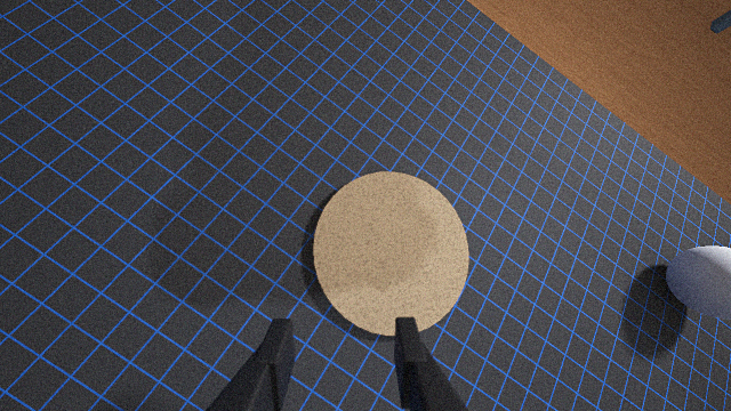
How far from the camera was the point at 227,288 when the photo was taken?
132 mm

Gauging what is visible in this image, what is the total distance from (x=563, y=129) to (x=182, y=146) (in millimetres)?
243

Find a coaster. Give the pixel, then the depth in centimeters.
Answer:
[391,252], 15.0 centimeters

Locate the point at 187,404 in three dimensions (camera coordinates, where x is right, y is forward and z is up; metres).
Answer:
(-0.074, 0.118, -0.083)

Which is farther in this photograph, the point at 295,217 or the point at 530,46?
the point at 530,46

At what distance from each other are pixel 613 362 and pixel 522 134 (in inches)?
5.86

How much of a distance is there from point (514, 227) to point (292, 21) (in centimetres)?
18.6

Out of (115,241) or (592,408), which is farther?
(592,408)

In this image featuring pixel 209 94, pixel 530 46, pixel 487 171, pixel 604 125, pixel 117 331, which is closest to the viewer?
pixel 117 331

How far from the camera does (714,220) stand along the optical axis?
0.712 ft

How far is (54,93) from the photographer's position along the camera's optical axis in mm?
136

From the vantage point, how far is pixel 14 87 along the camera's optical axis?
5.22 inches

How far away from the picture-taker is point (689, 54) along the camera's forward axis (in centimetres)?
151.8

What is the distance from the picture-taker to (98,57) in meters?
0.144

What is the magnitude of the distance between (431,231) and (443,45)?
0.134 meters

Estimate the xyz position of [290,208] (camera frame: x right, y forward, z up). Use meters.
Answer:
(-0.039, 0.148, -0.001)

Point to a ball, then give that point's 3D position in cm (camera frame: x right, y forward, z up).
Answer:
(703,280), at (19.4, 16.4, -4.3)

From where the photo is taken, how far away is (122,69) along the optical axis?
0.478 feet

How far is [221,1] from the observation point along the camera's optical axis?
168 mm
